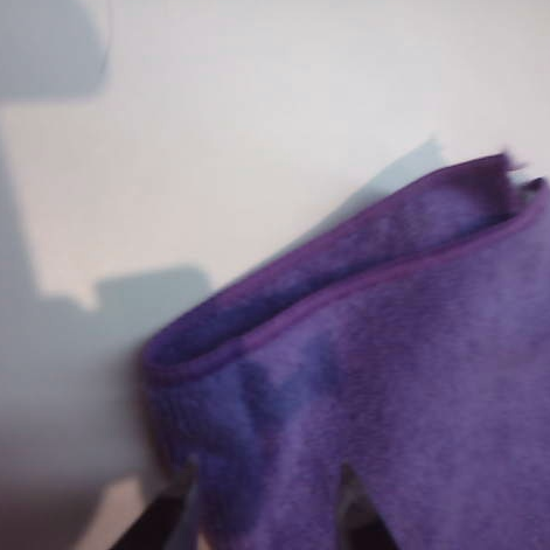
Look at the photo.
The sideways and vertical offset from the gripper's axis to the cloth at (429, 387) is 1.7 inches right and 1.3 inches down.
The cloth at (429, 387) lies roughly 3.3 inches from the fingertips.
